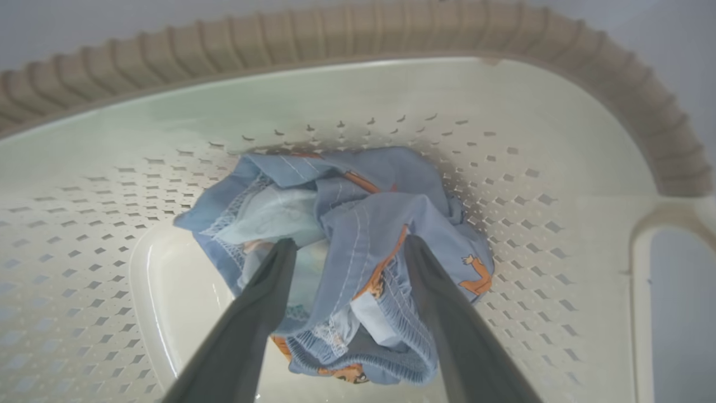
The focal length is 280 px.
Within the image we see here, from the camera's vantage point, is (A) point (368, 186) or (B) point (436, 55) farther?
(A) point (368, 186)

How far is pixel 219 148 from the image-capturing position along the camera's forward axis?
106 millimetres

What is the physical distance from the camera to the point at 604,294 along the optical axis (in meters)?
0.098

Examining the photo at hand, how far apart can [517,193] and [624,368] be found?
7.6cm

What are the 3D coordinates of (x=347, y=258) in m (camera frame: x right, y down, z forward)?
(-0.003, 0.022, 0.094)

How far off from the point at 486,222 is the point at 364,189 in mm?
80

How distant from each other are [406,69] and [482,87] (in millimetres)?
25

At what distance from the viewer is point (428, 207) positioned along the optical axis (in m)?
0.118

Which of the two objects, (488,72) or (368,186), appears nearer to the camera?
(488,72)

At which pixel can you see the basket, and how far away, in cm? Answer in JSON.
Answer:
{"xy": [503, 101], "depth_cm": 8.4}

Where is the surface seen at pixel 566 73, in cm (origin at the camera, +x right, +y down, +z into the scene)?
(5.4, -3.1, 6.7)

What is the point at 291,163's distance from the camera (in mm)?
111

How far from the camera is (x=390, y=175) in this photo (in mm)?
134

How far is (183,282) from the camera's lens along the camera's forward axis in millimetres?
203

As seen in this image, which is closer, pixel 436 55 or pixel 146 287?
pixel 436 55

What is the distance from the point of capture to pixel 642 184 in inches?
2.92

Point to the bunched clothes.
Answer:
[358, 207]

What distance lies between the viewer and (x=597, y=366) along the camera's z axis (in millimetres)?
107

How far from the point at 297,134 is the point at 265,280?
5.5 centimetres
